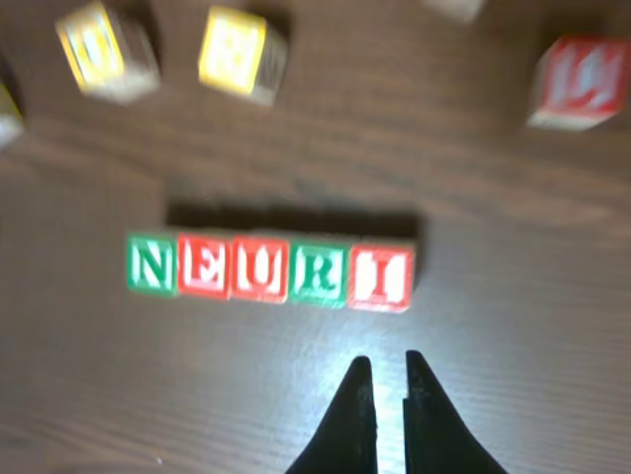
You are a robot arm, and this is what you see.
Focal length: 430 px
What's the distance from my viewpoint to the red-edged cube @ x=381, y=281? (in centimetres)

Around 20.4 centimetres.

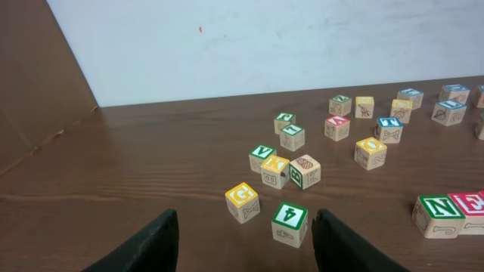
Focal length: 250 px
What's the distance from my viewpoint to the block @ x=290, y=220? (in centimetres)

Around 25.3 centimetres.

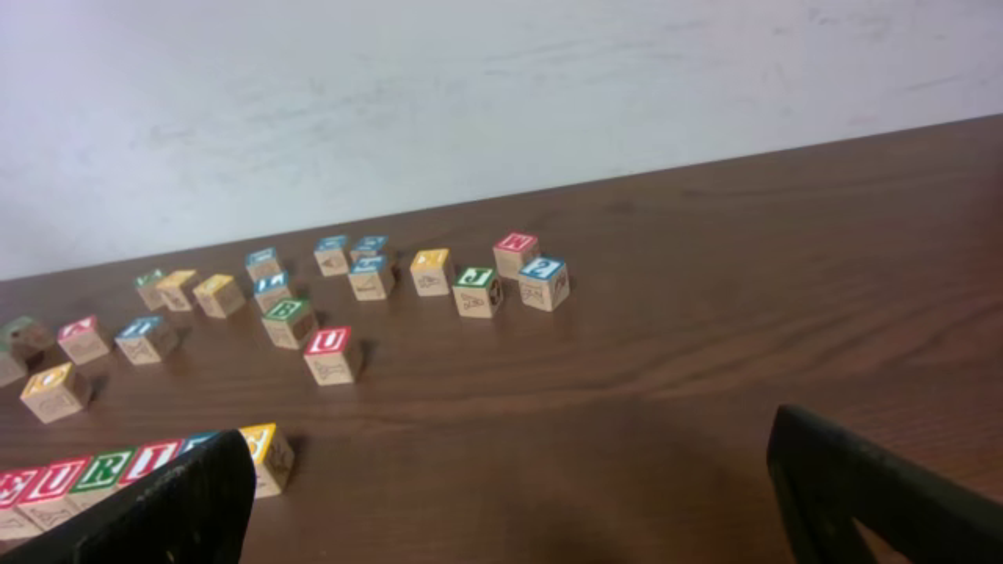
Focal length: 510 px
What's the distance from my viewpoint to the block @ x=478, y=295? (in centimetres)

Around 40.3 centimetres.

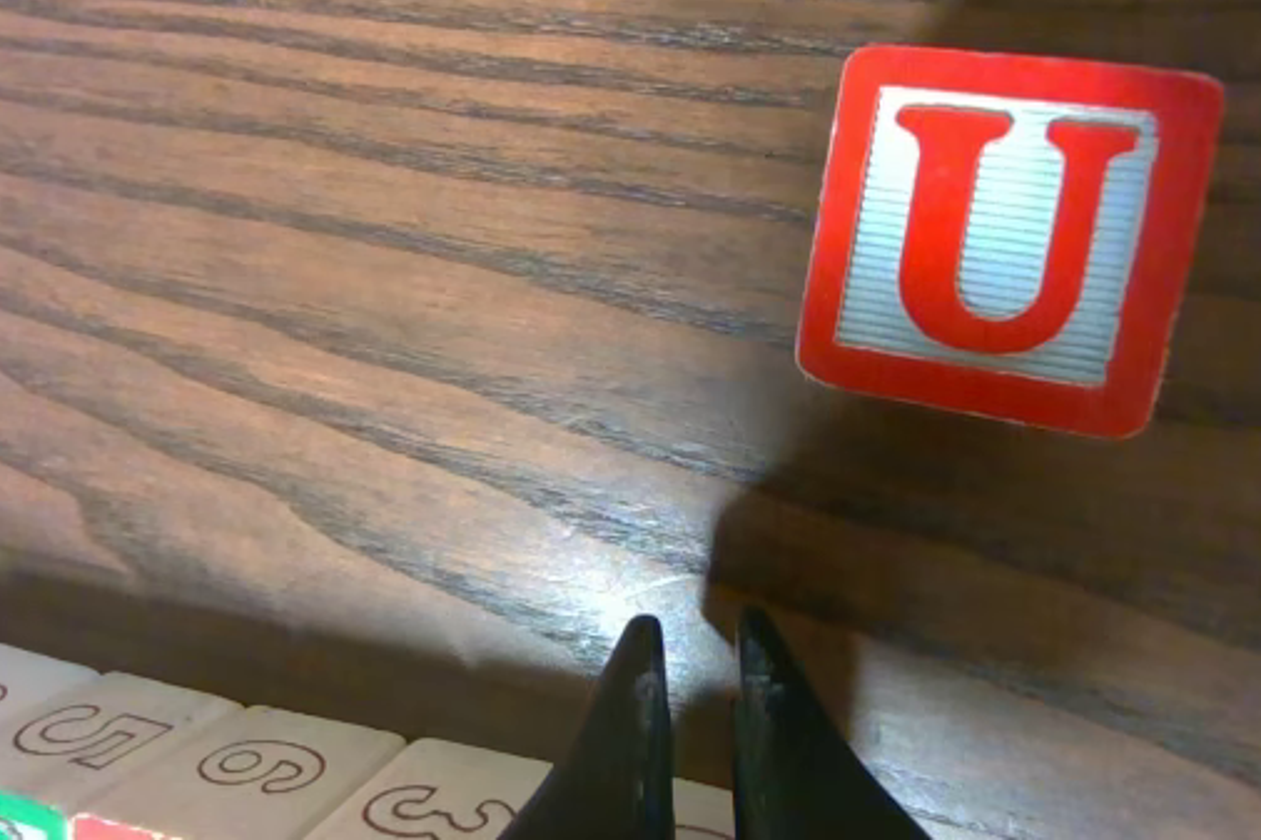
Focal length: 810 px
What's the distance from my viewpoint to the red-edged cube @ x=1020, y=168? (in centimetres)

Around 6.7 centimetres.

